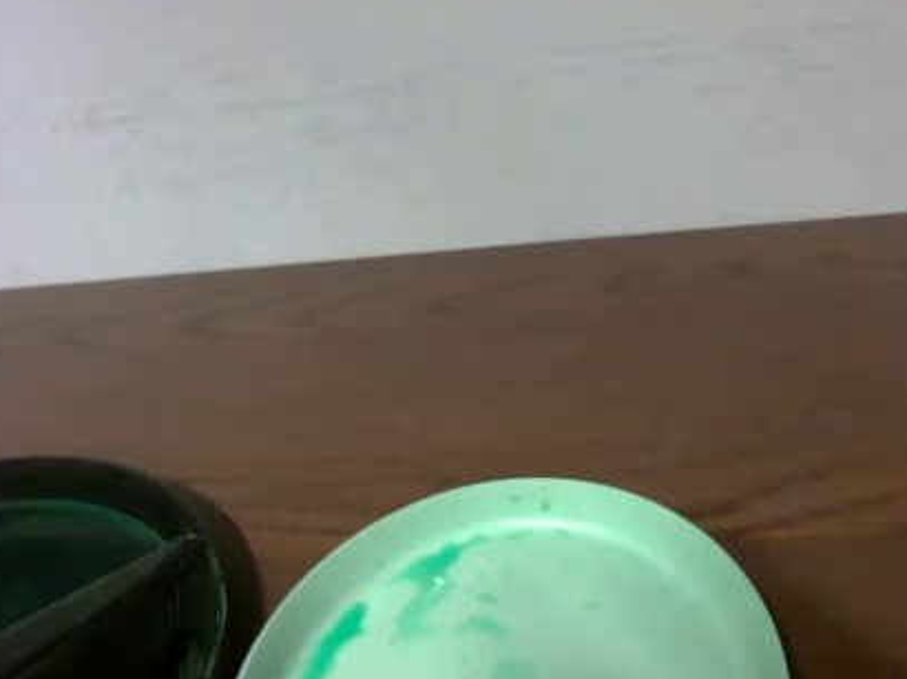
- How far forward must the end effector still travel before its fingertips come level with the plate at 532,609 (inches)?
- Approx. 6 in.
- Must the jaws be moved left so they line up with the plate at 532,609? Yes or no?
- Yes.
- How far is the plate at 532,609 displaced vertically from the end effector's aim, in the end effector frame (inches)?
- Down 6 in.
